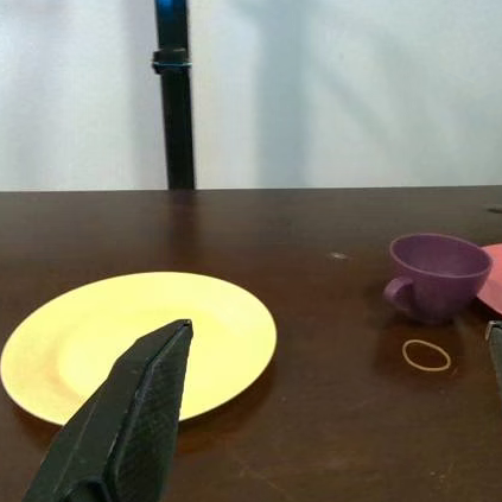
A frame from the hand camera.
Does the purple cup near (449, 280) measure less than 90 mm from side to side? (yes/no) Yes
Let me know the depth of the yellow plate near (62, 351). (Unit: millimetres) 352
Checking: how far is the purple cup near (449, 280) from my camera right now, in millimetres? 398
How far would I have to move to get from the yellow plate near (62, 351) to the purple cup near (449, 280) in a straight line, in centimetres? 30.6
